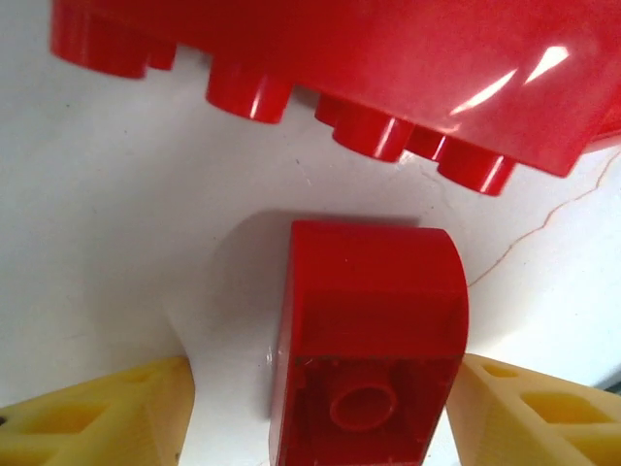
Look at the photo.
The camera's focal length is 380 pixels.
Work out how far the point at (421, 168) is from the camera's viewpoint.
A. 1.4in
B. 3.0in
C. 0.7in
B
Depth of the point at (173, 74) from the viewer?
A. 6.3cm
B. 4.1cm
A
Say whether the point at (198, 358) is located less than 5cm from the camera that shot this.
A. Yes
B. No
B
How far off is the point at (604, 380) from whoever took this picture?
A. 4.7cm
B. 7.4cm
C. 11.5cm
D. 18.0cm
C
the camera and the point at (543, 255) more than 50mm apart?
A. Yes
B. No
A
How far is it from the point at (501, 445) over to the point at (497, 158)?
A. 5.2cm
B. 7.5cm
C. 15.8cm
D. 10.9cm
A
